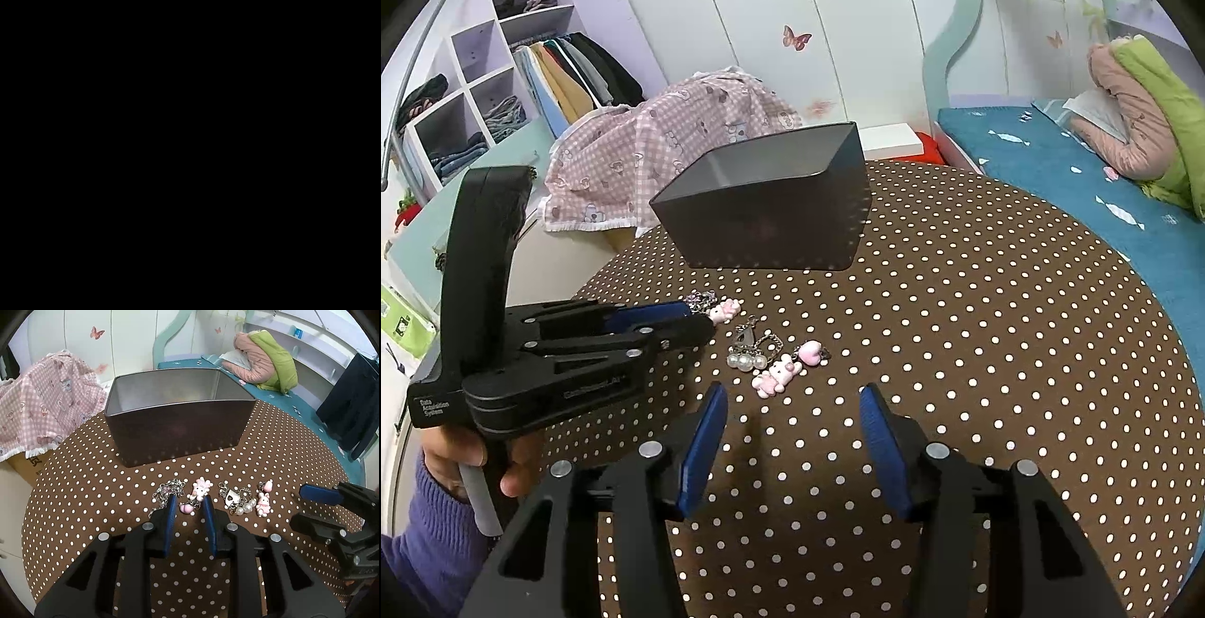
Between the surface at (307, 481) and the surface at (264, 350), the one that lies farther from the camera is the surface at (264, 350).
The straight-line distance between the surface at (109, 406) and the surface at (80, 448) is 0.099m.
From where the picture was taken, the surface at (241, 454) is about 0.173m away.
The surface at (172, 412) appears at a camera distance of 0.111m.
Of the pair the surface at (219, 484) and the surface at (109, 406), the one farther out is the surface at (219, 484).
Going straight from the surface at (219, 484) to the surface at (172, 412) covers 0.083m.
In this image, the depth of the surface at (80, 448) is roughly 0.157m.
